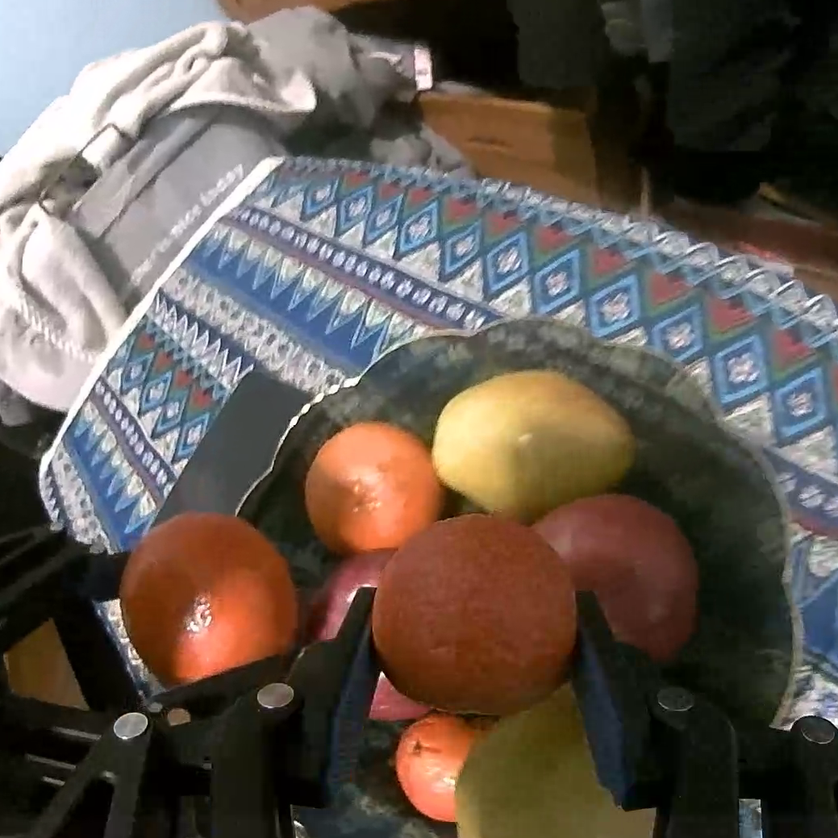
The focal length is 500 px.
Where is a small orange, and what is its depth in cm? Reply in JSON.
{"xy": [374, 490], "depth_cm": 20.0}
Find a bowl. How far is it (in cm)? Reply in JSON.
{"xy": [693, 469], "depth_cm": 17.6}
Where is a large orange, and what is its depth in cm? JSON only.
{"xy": [209, 596], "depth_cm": 13.6}
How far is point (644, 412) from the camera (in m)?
0.19
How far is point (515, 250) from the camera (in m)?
0.27
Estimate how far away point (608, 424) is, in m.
0.18
